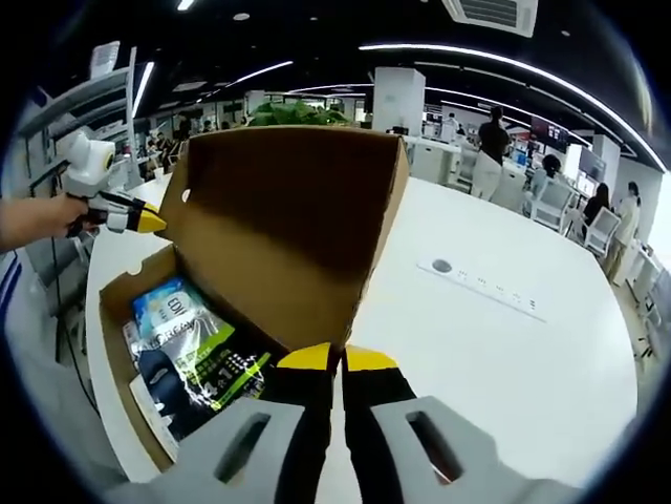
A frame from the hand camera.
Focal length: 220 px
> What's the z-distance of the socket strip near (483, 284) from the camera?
The z-distance from the camera to the socket strip near (483, 284) is 34.4 cm.
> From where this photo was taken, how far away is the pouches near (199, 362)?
The pouches near (199, 362) lies at roughly 15.5 cm from the camera.
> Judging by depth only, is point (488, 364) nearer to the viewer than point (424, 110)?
yes
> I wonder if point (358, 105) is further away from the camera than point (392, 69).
yes
